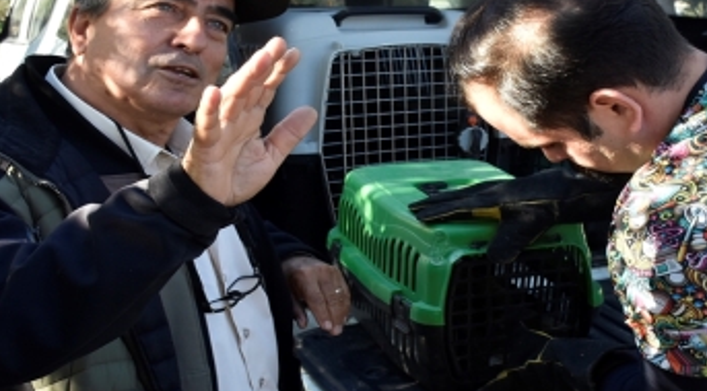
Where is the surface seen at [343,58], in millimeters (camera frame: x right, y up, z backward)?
(-36, 510, -3531)

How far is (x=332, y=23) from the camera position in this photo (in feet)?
11.7

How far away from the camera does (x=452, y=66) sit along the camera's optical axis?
1737mm

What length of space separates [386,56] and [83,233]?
2344 mm

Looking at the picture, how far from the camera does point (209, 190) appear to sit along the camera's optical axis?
1.38 m

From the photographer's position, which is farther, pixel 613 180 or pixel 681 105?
pixel 613 180

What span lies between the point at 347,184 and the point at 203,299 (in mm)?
1532

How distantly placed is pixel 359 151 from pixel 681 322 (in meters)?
2.29

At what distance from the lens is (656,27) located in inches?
60.5

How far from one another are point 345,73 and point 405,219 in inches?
33.9

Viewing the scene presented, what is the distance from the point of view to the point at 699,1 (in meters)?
4.17

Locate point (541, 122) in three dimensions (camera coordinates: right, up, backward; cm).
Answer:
(33, 13, -162)

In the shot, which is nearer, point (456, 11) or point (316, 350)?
point (316, 350)

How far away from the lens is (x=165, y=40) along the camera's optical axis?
2125mm

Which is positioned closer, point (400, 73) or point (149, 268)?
point (149, 268)

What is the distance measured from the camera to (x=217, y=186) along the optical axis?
1384 mm

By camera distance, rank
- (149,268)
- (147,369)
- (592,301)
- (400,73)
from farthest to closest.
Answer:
(400,73) > (592,301) > (147,369) > (149,268)

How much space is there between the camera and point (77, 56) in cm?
218

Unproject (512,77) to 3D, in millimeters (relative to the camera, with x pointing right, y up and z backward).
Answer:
(270, 202, -1588)

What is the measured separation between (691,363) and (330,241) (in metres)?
2.12

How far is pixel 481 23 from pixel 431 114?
2.07 m

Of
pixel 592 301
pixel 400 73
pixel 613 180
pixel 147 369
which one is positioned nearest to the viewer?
pixel 147 369

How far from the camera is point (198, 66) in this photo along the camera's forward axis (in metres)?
2.15
